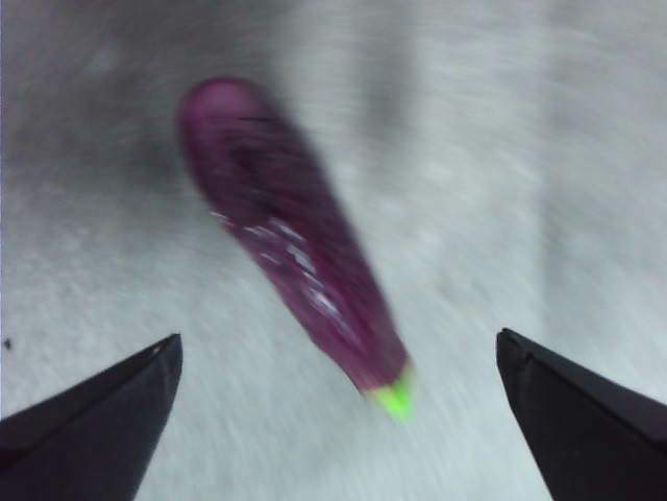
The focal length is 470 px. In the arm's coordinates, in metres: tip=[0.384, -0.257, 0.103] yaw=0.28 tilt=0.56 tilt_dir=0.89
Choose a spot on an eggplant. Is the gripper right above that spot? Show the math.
Eggplant: pixel (296, 245)
Where the gripper would land: (252, 304)
Offset right in the picture ≈ 0.007 m
Offset up in the picture ≈ 0.026 m
Picture right, in the arm's axes = (cos(yaw), sin(yaw)) = (cos(0.28), sin(0.28)) = (0.961, 0.276)
Picture up, in the arm's axes = (-sin(yaw), cos(yaw)) = (-0.276, 0.961)
Move = offset right × picture right + offset up × picture up = 0.007 × (0.961, 0.276) + 0.026 × (-0.276, 0.961) = (0.000, 0.027) m
Target = tip + move = (0.384, -0.257) + (0.000, 0.027) = (0.384, -0.230) m
Length of the move = √(0.000² + 0.027²) = 0.027 m
Lined up (within 0.02 m)? 0.027 ≥ 0.02, so no
